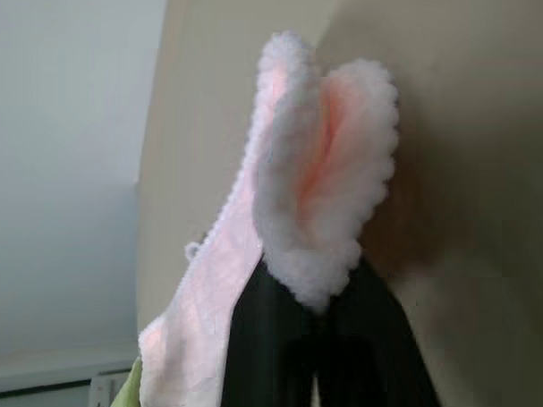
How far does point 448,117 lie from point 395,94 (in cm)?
1.4

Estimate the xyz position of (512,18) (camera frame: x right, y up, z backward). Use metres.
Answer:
(0.053, 0.041, -0.077)

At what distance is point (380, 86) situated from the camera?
90 mm

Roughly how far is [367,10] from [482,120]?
5.4cm

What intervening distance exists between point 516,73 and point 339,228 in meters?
0.05

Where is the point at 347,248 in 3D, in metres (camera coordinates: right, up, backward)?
(0.014, -0.009, -0.067)

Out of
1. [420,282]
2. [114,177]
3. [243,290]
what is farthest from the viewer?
[114,177]

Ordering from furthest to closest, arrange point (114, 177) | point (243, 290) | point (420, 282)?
1. point (114, 177)
2. point (420, 282)
3. point (243, 290)

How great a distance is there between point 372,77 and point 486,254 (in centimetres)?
5.2

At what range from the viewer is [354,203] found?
75mm

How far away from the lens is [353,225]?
7.2 centimetres

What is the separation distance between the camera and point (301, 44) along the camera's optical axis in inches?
4.30

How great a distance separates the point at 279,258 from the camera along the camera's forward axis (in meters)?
0.06

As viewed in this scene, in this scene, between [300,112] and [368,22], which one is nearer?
[300,112]

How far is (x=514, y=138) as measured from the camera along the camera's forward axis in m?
0.08

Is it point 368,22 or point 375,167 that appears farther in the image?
point 368,22

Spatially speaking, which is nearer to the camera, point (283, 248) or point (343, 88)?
point (283, 248)

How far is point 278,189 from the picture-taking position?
6.9 cm

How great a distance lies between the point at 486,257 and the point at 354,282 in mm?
36

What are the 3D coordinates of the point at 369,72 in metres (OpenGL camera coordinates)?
(0.026, 0.036, -0.096)

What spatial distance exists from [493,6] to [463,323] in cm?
7.3

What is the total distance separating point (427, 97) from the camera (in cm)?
9.0

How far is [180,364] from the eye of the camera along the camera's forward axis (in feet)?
0.76
